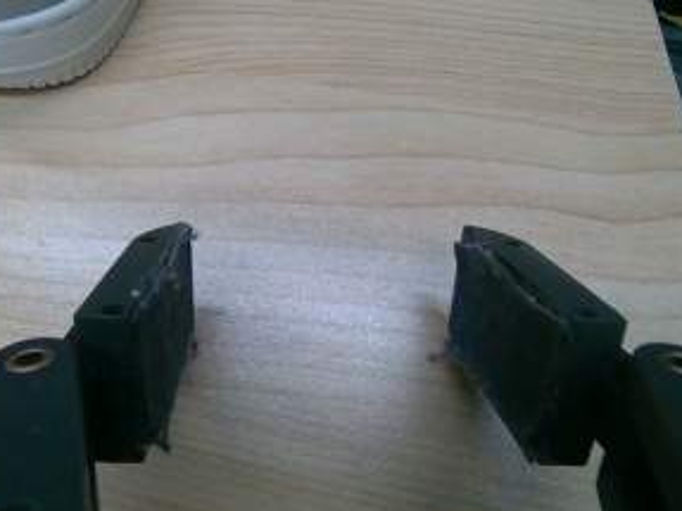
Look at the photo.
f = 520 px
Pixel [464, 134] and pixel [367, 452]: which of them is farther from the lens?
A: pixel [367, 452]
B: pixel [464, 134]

B

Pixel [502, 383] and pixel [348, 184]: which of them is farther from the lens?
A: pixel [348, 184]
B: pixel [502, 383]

A

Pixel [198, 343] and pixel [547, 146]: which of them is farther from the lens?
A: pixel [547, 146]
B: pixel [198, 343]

A

